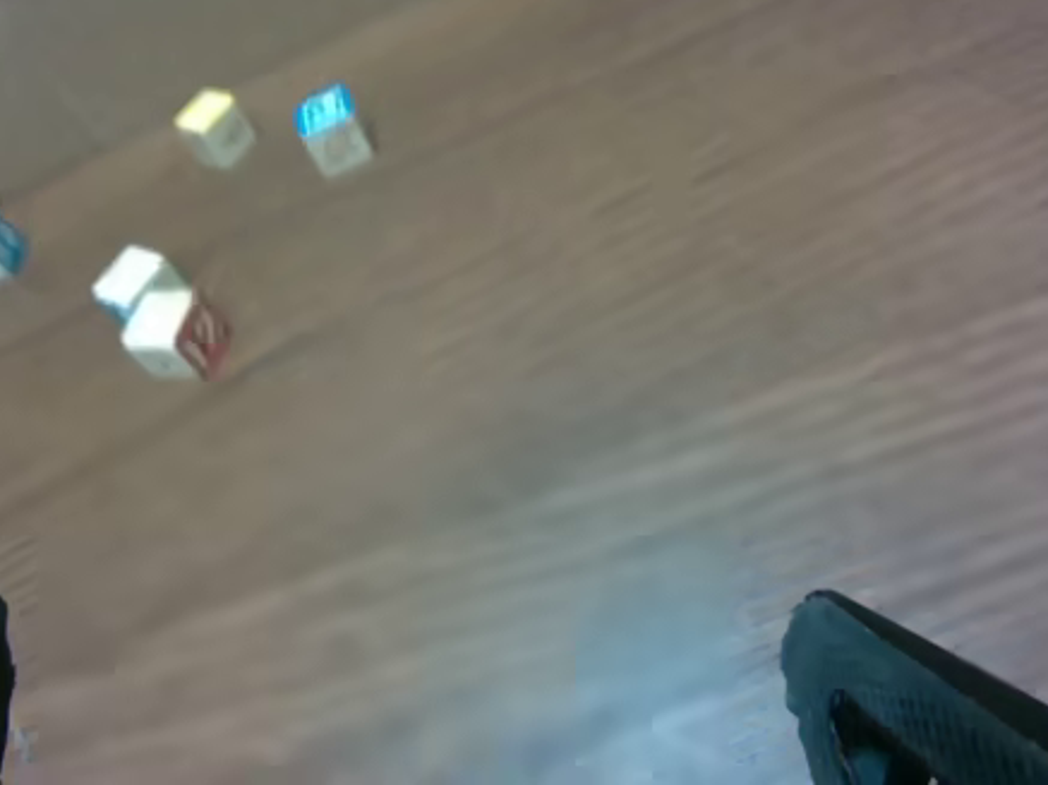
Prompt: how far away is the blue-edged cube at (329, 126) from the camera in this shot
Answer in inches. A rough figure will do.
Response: About 16 in

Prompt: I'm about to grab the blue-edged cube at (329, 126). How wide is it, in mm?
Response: About 31 mm

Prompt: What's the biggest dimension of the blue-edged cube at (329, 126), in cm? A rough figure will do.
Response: About 4 cm

